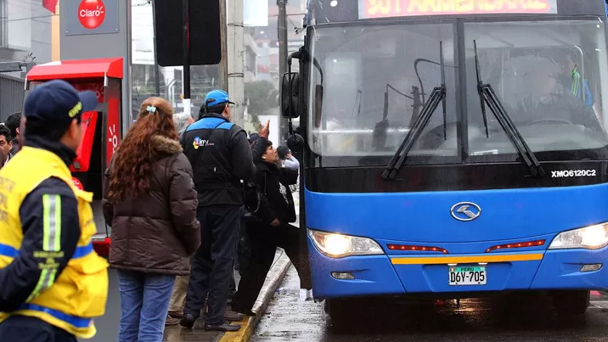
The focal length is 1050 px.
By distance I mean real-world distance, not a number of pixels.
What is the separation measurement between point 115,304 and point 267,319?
4339mm

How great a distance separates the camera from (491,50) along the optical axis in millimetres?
8744

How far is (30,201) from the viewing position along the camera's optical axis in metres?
3.53

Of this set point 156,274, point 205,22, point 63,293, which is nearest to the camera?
point 63,293

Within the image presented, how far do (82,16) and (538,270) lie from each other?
15.7ft

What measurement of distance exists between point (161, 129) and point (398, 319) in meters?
4.62

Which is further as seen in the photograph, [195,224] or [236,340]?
[236,340]

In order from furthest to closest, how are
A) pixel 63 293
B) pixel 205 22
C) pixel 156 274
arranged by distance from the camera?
pixel 205 22, pixel 156 274, pixel 63 293

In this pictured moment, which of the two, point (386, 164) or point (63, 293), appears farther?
point (386, 164)

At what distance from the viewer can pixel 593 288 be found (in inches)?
340

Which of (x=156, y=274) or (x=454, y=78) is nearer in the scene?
(x=156, y=274)

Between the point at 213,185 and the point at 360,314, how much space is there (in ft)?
8.12

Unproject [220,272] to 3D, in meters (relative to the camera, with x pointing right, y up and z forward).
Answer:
(-0.68, -0.83, 8.55)

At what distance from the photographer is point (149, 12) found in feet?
224

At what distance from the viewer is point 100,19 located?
9.92 m

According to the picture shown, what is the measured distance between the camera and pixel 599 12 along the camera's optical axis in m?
8.96

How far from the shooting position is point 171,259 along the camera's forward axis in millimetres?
5972

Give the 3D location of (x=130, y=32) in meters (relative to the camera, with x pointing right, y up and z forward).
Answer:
(-1.62, 1.29, 9.74)

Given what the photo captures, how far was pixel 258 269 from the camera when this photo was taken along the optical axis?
9576 millimetres

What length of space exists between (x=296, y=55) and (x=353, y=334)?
2.49m

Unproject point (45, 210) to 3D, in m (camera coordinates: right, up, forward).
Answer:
(-0.87, -0.13, 3.52)

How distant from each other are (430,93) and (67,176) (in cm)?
535

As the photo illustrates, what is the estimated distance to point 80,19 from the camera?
9.92m
